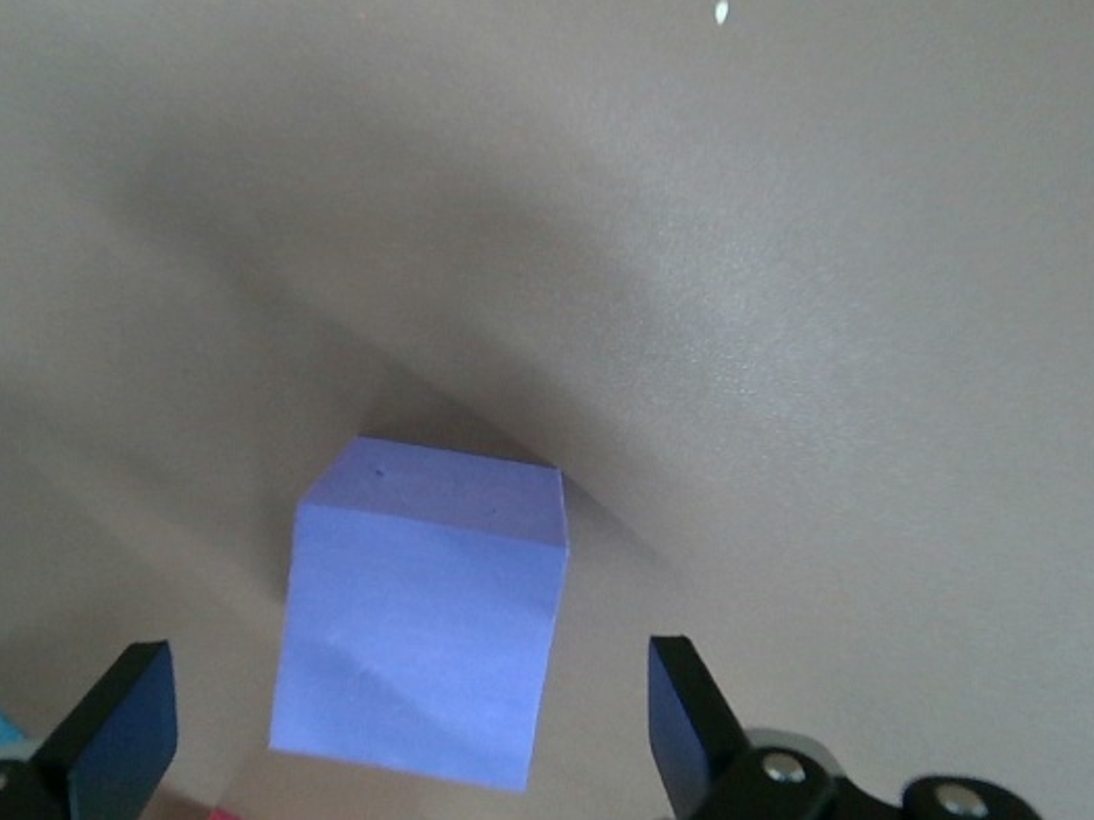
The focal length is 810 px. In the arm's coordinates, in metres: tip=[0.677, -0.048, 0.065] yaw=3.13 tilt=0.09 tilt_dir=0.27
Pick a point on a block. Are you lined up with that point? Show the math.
Block: at (429, 552)
Where the gripper would land: (417, 631)
Gap right in the picture ≈ 0.003 m
Gap up in the picture ≈ 0.017 m
Picture right, in the arm's axes = (cos(yaw), sin(yaw)) = (cos(3.13), sin(3.13)) = (-1.000, 0.012)
Picture up, in the arm's axes = (-sin(yaw), cos(yaw)) = (-0.012, -1.000)
Move = gap right × picture right + gap up × picture up = 0.003 × (-1.000, 0.012) + 0.017 × (-0.012, -1.000) = (-0.003, -0.017) m
Target = tip + move = (0.677, -0.048) + (-0.003, -0.017) = (0.674, -0.065) m
Distance to move = √((-0.003)² + (-0.017)²) = 0.017 m
Lined up (within 0.02 m)? 0.017 < 0.02, so yes
